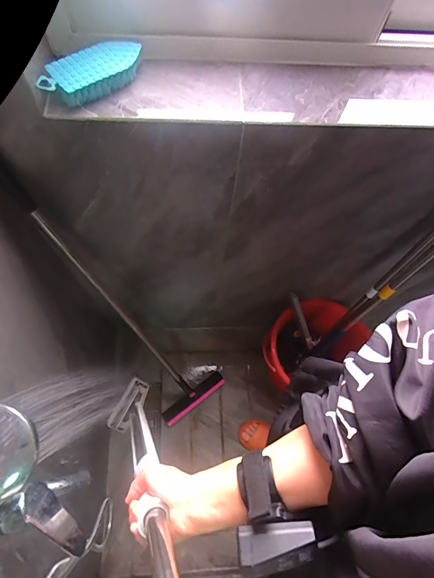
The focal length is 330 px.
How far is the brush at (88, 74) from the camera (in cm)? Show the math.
Edges: (36, 86), (141, 45)
Actual size across the line of sight ≈ 15.3 cm
Size in pixels = √((141 − 36)² + (86 − 45)²) = 113 px
Distance = focal length × actual size / size in pixels = 330 × 15.3 / 113 = 44.7 cm
